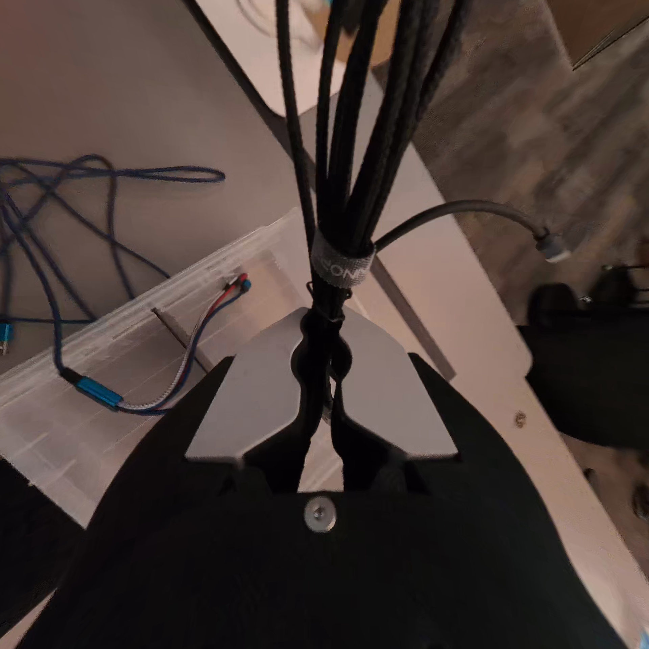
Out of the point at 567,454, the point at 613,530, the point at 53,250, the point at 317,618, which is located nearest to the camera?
the point at 317,618

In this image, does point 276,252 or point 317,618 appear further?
point 276,252

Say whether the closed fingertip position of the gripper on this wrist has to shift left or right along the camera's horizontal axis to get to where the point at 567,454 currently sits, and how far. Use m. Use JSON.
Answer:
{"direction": "right", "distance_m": 0.539}

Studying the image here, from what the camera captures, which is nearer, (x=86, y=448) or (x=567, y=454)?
(x=86, y=448)

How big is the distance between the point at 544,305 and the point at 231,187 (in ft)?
5.88

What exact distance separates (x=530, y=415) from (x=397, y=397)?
25.22 inches

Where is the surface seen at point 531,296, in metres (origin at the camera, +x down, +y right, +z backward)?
(-0.162, 1.206, -1.586)

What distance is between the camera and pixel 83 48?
10.17 inches

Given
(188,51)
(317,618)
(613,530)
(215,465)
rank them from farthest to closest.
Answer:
1. (613,530)
2. (188,51)
3. (215,465)
4. (317,618)

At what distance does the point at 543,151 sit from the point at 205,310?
7.259 ft

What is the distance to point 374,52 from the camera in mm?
204

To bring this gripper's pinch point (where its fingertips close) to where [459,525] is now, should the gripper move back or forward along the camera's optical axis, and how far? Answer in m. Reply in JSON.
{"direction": "back", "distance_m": 0.096}

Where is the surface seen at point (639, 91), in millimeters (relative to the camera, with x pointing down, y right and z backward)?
(-1750, 2366, -2044)

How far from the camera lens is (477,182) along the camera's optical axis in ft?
4.68

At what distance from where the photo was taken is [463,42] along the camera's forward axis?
1.39 metres

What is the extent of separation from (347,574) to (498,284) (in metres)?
1.74

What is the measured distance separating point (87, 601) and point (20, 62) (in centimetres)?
41.3

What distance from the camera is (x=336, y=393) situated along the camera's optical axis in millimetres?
80

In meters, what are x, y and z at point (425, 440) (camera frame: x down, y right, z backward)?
(0.029, 0.025, -0.067)

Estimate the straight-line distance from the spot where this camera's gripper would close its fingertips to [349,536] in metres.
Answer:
0.11

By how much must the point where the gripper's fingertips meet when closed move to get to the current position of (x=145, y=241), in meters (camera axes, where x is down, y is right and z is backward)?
(-0.078, -0.183, -0.135)

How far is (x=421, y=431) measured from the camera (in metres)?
0.07

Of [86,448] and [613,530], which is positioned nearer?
[86,448]

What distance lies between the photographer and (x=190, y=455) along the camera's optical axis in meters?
0.06

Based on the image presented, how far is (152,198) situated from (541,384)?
0.88 metres

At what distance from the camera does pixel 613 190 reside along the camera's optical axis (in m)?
1.91

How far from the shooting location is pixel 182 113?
11.43 inches
